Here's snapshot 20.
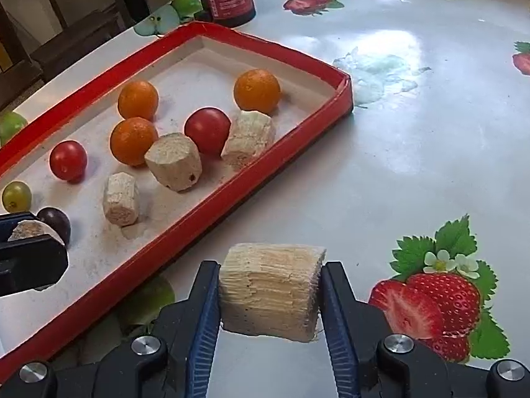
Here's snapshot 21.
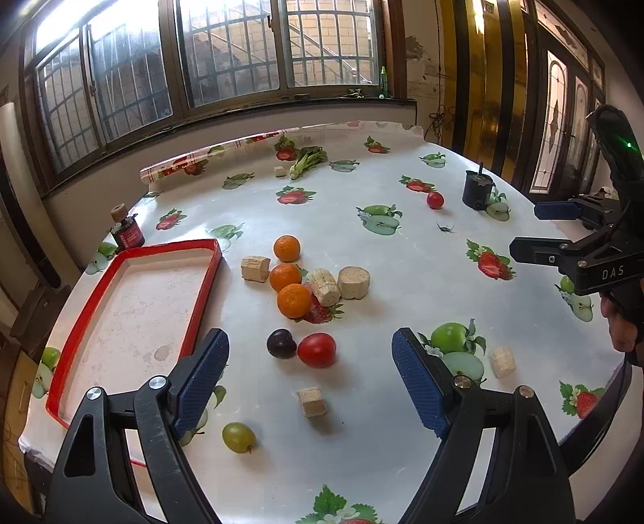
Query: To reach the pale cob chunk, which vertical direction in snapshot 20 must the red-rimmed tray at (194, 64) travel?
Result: down
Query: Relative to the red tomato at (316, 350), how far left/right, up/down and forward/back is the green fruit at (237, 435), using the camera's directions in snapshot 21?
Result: 6.0 centimeters to the left, then 5.7 centimeters down, then 5.3 centimeters back
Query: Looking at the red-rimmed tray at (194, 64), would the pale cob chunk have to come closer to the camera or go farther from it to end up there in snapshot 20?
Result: farther
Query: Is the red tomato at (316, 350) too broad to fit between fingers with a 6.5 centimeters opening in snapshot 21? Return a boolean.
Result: false
